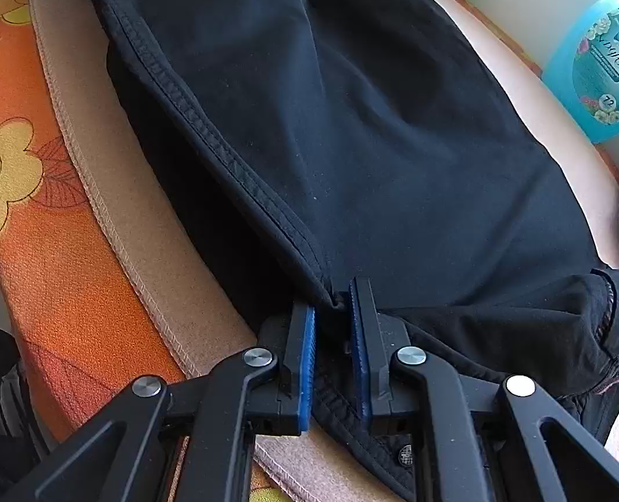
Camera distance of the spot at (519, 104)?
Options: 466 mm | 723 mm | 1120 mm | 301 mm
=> 301 mm
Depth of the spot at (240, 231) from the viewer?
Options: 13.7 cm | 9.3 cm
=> 13.7 cm
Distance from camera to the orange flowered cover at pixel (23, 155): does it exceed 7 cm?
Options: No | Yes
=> Yes
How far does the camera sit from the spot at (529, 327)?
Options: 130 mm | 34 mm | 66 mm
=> 130 mm
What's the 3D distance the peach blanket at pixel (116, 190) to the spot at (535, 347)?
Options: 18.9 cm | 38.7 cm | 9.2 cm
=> 18.9 cm
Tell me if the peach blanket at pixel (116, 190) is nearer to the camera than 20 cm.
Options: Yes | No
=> Yes
